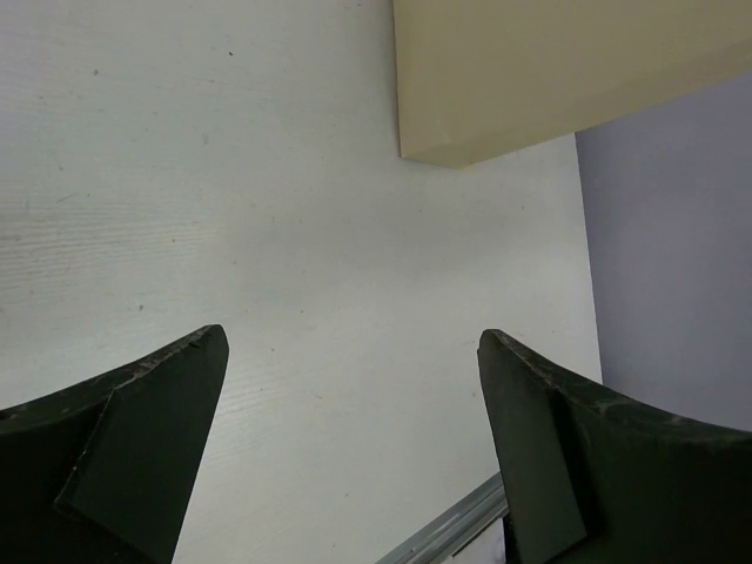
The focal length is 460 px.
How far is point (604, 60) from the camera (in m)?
0.31
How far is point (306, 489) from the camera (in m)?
0.34
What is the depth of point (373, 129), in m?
0.41
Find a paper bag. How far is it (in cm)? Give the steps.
Position in the image: (499, 76)
Edge pixels: (398, 84), (707, 84)
Apparent size = 707 - 398 = 309 px
Physical size ≈ 23.6 cm
Depth = focal length · physical size / apparent size = 460 · 23.6 / 309 = 35.1 cm
